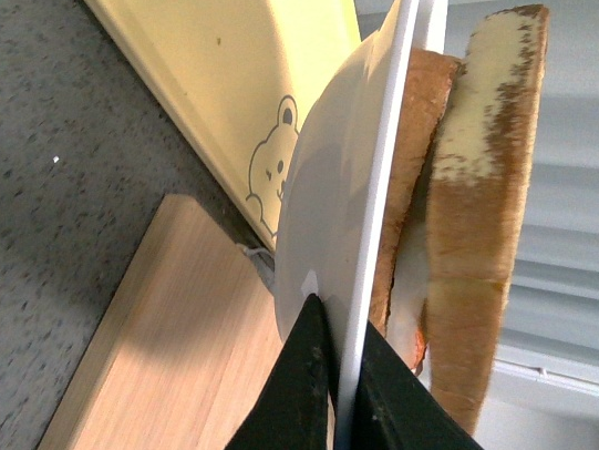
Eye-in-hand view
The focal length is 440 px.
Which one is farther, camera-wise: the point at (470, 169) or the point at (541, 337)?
The point at (541, 337)
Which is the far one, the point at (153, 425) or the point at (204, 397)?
The point at (204, 397)
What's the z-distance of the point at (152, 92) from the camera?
183 mm
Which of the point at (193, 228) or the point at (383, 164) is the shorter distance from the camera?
The point at (383, 164)
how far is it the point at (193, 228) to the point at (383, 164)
146 mm
